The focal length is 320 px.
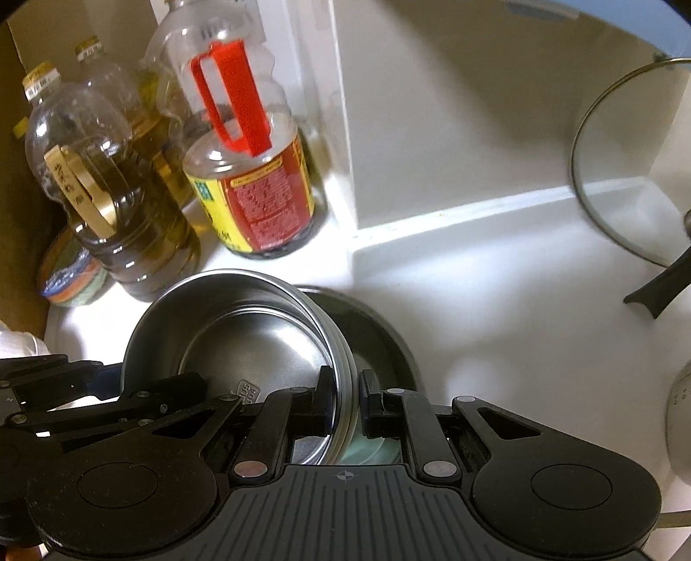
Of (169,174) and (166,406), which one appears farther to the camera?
(169,174)

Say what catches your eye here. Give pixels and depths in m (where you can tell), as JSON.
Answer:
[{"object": "large bowl", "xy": [380, 332], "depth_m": 0.238}, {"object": "white pot", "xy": [680, 423]}, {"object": "green plate", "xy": [372, 451]}]

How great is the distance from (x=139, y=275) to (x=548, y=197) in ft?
1.395

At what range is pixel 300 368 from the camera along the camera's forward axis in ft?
0.503

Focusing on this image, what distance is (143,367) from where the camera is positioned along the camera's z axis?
0.430 ft

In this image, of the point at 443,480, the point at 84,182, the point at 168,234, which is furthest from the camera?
the point at 168,234

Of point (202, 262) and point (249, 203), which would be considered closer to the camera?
point (249, 203)

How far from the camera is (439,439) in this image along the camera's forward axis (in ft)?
0.220

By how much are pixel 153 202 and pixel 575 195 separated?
0.434 m

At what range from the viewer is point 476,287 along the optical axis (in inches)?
11.40

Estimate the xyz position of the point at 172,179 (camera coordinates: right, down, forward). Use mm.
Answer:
(-223, -155, 360)

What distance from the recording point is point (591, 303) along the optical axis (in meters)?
0.267

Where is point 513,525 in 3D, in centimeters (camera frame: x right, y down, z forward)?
(2.8, 3.8, 3.8)

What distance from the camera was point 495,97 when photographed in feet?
0.581

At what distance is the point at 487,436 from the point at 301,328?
0.107 m

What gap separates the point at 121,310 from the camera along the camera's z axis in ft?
1.050

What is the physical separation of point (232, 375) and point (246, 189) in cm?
15.7

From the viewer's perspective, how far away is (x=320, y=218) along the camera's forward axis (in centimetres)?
35.4
